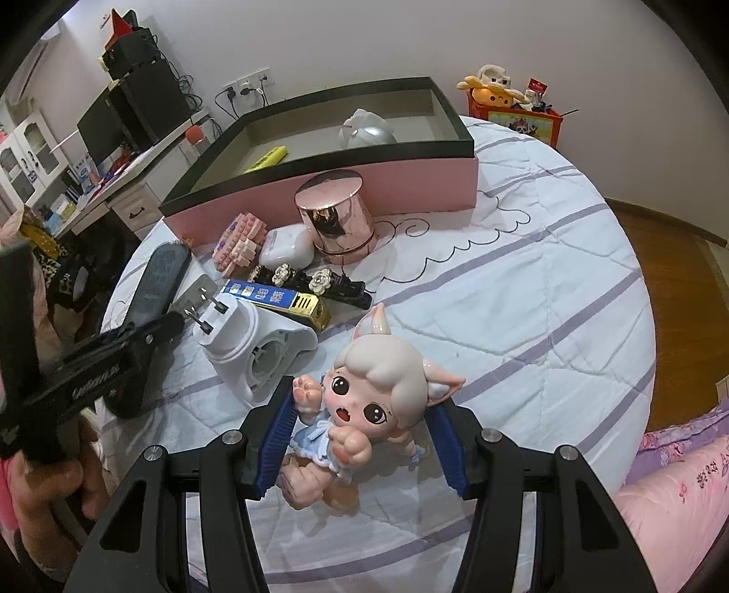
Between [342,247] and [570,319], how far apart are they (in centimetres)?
15.2

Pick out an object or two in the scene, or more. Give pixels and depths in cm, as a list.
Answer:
- doll figurine (365,406): 8.9 cm
- black flower hair clip (315,281): 15.9 cm
- white case (285,247): 18.9 cm
- rose-gold tin (335,219): 16.5 cm
- white plug adapter (248,338): 12.7 cm

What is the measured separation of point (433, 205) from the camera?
0.647 feet

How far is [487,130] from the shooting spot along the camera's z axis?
261 mm

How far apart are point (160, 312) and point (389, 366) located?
0.177 metres

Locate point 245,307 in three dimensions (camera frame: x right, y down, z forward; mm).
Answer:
(-57, -3, 132)

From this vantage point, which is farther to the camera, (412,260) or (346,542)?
(412,260)

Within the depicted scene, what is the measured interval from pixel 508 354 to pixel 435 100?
1.011ft

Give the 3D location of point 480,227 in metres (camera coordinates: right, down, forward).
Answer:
(0.088, -0.062, 0.183)

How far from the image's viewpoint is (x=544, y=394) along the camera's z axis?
11.6 cm

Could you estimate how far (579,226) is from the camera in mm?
164

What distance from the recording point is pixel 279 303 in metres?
0.163

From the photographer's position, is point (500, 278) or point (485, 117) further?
point (485, 117)

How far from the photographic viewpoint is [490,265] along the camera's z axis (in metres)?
0.164

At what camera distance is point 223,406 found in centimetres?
15.1

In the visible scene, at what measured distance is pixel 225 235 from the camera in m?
0.210

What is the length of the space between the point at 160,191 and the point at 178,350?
99.5 centimetres

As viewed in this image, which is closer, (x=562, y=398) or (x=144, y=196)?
(x=562, y=398)
